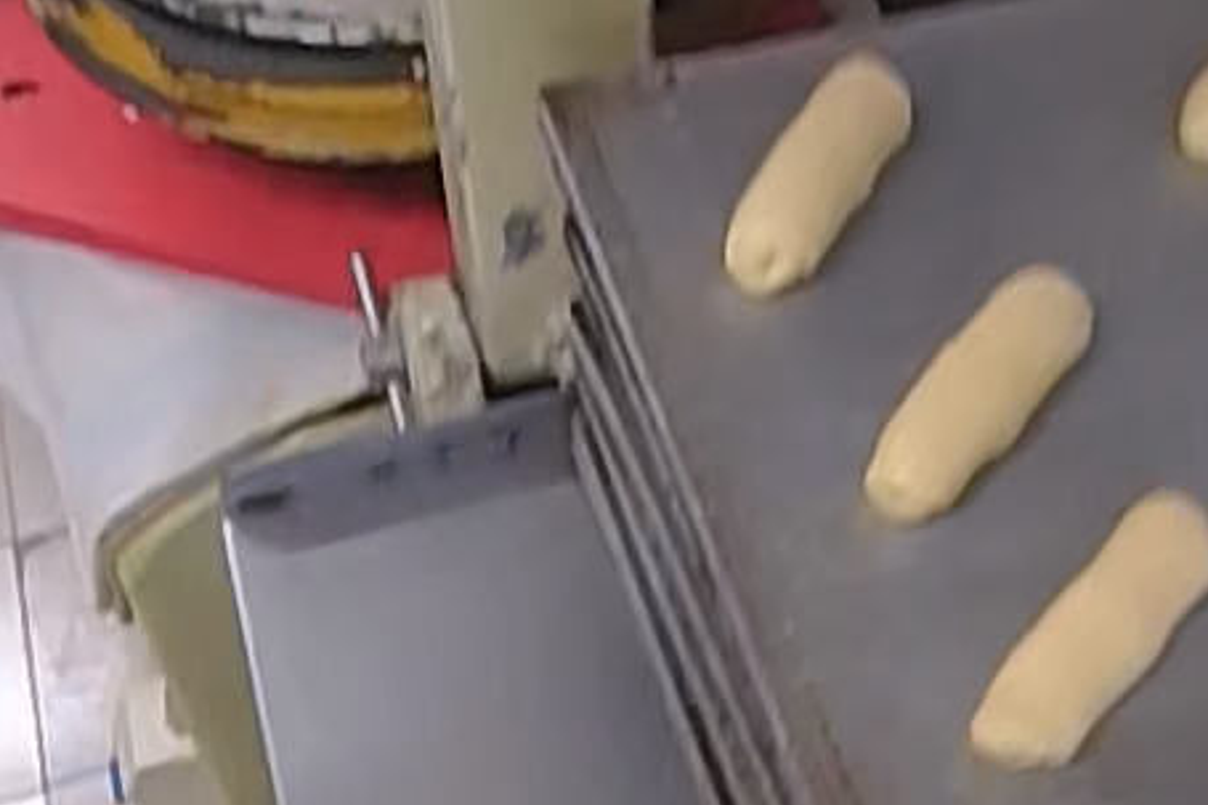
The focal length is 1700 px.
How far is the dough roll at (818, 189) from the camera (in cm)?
52.4
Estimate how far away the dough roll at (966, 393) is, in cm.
47.5
